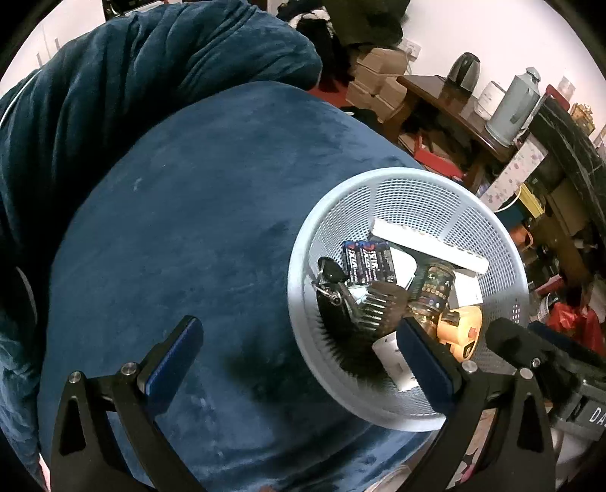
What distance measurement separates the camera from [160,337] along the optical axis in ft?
0.71

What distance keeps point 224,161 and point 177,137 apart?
5.85 inches

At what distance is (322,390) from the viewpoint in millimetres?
195

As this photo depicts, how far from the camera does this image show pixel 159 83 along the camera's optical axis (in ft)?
1.02

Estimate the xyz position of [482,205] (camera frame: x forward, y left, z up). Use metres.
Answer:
(0.200, -0.204, 0.053)

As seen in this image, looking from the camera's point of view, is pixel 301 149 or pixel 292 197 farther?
pixel 301 149

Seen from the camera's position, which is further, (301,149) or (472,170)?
(472,170)

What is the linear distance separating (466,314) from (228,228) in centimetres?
27.4

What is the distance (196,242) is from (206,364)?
0.475ft

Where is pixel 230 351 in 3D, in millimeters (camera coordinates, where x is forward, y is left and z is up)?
(214, 72, -100)

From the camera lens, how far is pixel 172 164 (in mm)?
330

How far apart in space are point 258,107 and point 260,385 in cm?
45.9

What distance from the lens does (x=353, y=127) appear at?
360 mm

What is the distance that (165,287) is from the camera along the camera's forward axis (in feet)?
0.80

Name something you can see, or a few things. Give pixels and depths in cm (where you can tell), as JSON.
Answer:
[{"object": "shiny can", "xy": [436, 288], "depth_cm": 19.3}, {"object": "black comb", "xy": [379, 303], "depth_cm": 19.6}, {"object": "blue velvet cushion", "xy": [189, 246], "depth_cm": 26.6}, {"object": "battery pack", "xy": [366, 265], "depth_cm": 21.2}, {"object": "yellow tape measure", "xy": [460, 329], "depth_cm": 15.8}, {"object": "thermos", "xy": [515, 102]}]

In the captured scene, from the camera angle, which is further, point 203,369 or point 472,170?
point 472,170

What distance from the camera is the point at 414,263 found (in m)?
0.23

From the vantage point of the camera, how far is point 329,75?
4.732 ft
